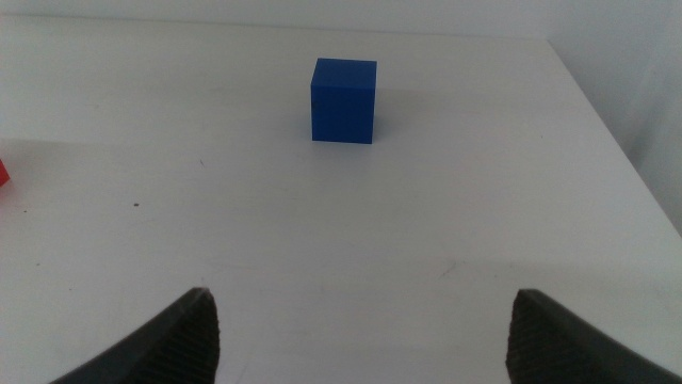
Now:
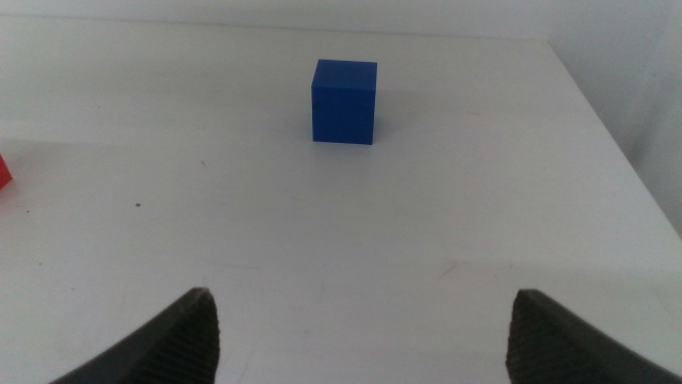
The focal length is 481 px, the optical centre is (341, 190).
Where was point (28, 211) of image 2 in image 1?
[26, 211]
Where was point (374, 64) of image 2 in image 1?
[374, 63]
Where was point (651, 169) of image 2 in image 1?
[652, 167]
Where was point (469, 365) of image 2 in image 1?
[469, 365]
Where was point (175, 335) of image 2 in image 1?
on the gripper
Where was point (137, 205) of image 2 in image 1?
[136, 205]
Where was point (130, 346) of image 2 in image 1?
on the gripper
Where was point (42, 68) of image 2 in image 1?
[40, 68]
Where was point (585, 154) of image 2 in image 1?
[585, 152]
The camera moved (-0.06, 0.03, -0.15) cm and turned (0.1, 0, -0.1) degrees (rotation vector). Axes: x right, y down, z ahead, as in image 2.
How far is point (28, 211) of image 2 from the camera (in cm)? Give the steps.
Match in image 1: (26, 211)
Lens distortion: small
Corrected for the turn = (26, 211) rotated by (-0.1, 0, 0.1) degrees = (26, 211)
Disparity in x = 26 - 28 = -2 px, too small to triangulate
Depth by eye ≈ 33.6 cm
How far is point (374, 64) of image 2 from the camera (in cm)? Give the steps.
Match in image 1: (374, 63)
Lens distortion: small
Corrected for the turn = (374, 63) rotated by (-0.1, 0, 0.1) degrees = (374, 64)
Disparity in x = 374 - 374 = 0 px, too small to triangulate
Depth by eye ≈ 42.4 cm
